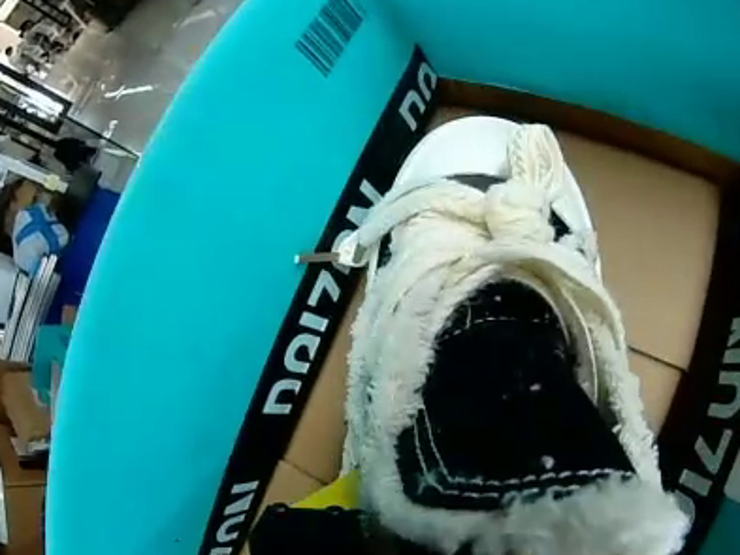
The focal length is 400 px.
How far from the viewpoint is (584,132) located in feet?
0.624

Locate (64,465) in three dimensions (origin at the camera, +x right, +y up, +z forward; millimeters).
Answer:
(-100, -56, 89)

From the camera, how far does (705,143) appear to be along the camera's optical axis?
0.138 meters

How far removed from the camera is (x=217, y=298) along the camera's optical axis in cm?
13.0

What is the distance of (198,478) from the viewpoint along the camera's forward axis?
140mm

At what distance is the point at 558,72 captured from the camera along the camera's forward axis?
0.156 m

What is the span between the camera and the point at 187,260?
11.7 cm

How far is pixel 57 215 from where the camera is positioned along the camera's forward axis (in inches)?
59.07

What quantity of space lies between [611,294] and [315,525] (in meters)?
0.166

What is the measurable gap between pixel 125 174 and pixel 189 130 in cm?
217.2

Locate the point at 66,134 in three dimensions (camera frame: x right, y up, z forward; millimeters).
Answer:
(-1800, 920, 1756)

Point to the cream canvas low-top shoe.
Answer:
(503, 286)

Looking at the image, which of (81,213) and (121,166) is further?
(121,166)

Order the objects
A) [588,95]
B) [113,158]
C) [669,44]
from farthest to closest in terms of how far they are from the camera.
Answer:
1. [113,158]
2. [588,95]
3. [669,44]

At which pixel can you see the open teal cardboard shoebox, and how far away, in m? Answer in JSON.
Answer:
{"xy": [183, 279], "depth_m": 0.118}

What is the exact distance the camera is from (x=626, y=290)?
166 millimetres

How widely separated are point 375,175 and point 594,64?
0.116 meters

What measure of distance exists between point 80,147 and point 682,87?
2598 millimetres

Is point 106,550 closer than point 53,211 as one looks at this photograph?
Yes
